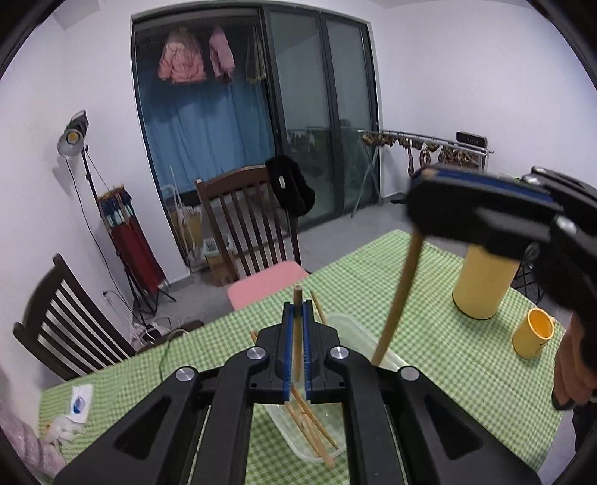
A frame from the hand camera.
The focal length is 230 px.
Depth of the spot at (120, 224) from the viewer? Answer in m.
It's roughly 1.096 meters from the lens.
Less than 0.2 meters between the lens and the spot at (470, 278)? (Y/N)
N
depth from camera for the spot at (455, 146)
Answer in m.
Its depth is about 1.406 meters.
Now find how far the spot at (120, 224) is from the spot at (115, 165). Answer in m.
They're about 0.417 meters apart.
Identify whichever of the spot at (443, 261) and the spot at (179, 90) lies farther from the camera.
That's the spot at (179, 90).
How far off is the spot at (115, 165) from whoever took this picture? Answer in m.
The camera is 1.090 meters from the spot at (115, 165).
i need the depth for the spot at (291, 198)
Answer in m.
The depth is 1.021 meters.
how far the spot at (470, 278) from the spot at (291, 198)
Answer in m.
Around 0.801 meters, point to point.
